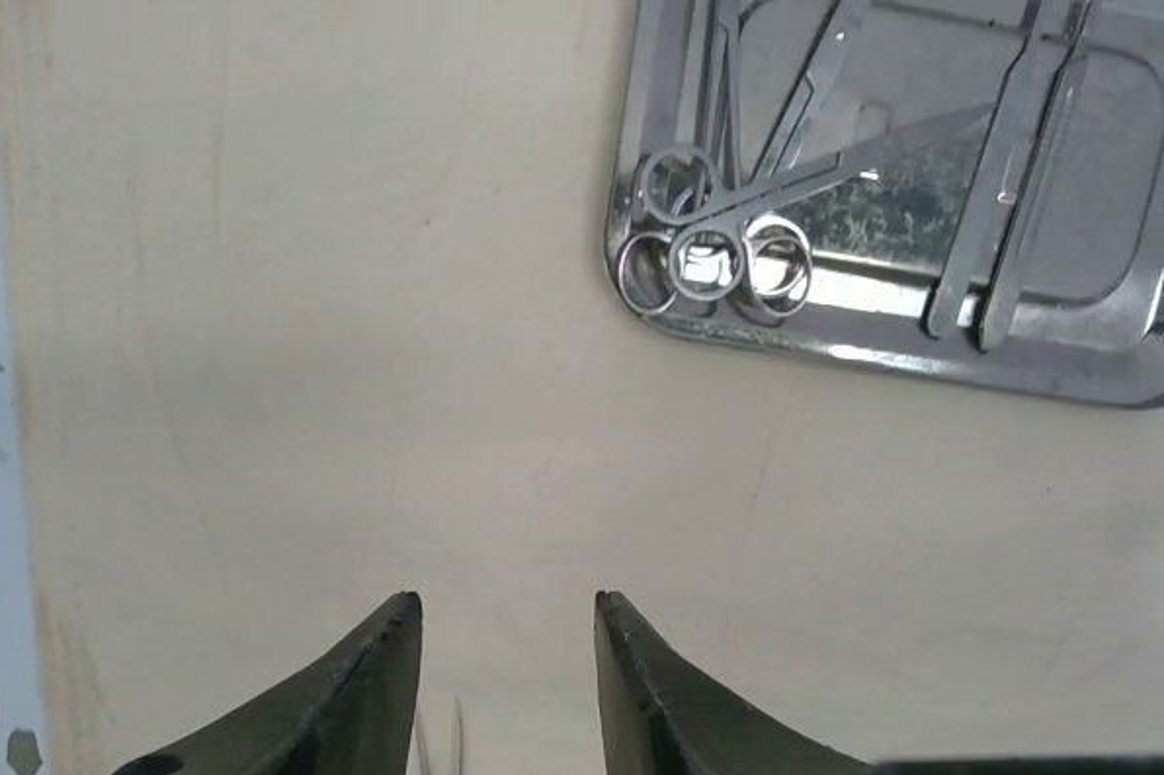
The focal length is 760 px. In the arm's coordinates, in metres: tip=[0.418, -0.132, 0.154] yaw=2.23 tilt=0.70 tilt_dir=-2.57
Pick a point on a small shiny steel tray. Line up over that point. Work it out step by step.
Small shiny steel tray: pixel (1079, 336)
Where the gripper would land: (497, 488)
Error right in the picture ~ 0.225 m
Error up in the picture ~ 0.058 m
Picture right, in the arm's axes = (cos(yaw), sin(yaw)) = (cos(2.23), sin(2.23)) = (-0.612, 0.790)
Picture up, in the arm's axes = (-sin(yaw), cos(yaw)) = (-0.790, -0.612)
Move = error right * picture right + error up * picture up = 0.225 * (-0.612, 0.790) + 0.058 * (-0.790, -0.612) = (-0.184, 0.142) m
Goal = tip + move = (0.418, -0.132) + (-0.184, 0.142) = (0.234, 0.010) m
Length of the move = sqrt((-0.184)**2 + 0.142**2) = 0.232 m
Lined up already (within 0.02 m)? 0.232 >= 0.02, so no
